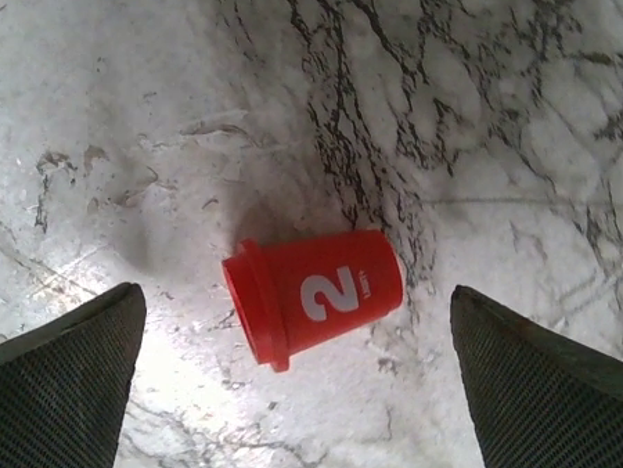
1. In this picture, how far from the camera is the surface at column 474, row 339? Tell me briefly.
The distance from the camera to the surface at column 474, row 339 is 126 millimetres.
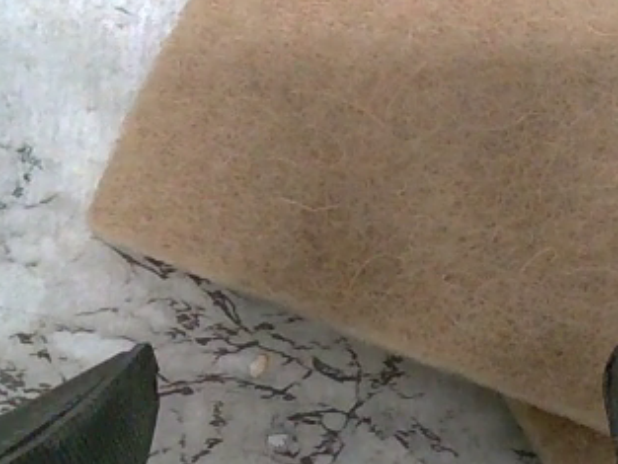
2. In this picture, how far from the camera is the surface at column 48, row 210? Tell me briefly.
The distance from the camera to the surface at column 48, row 210 is 194 millimetres.
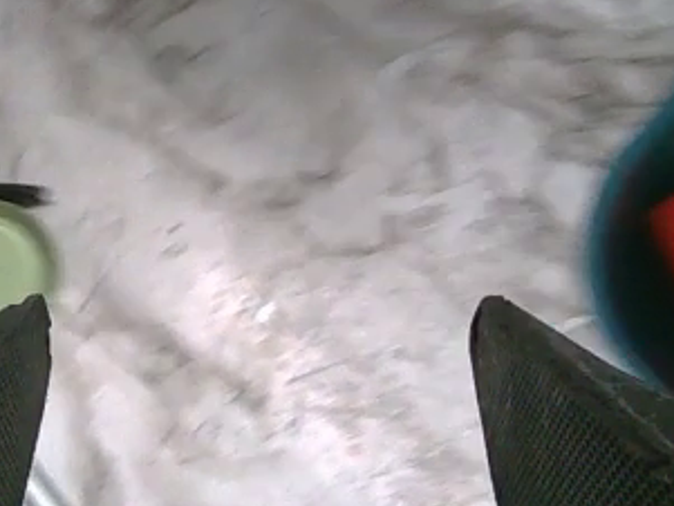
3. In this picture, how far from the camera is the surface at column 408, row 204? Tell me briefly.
The distance from the camera to the surface at column 408, row 204 is 341 millimetres.
